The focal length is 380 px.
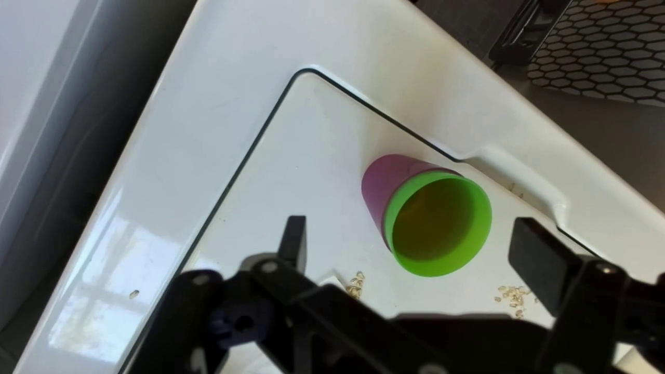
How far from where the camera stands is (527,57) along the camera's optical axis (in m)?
1.019

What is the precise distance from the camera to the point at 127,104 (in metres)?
0.509

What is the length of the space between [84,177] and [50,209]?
0.071 m

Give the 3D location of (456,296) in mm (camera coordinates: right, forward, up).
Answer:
(136, 428, -121)

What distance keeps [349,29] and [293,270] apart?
24.1cm

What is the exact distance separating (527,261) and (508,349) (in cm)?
7.0

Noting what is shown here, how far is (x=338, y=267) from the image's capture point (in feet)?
1.252

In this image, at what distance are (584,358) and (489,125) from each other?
1.036ft

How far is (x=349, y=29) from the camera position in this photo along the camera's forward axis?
30.0 cm

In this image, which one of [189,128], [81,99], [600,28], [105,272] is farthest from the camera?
[600,28]

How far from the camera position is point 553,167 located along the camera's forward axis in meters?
0.392

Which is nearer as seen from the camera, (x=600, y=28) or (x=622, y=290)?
(x=622, y=290)

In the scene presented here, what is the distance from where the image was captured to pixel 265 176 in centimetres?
33.5

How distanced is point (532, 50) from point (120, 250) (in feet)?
3.509

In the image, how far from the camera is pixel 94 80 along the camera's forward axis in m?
0.360

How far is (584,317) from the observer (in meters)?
0.087

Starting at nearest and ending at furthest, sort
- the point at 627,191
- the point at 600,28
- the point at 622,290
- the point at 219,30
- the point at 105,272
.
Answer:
the point at 622,290, the point at 219,30, the point at 105,272, the point at 627,191, the point at 600,28

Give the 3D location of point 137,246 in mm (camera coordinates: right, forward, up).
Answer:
(-173, 334, -51)

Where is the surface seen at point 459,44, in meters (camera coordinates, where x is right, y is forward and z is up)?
(0.104, 0.323, 0.122)

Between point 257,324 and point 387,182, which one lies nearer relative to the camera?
point 257,324

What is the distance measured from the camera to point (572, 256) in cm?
12.6

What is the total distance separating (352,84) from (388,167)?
0.076 m

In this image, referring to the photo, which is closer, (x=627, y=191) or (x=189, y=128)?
(x=189, y=128)
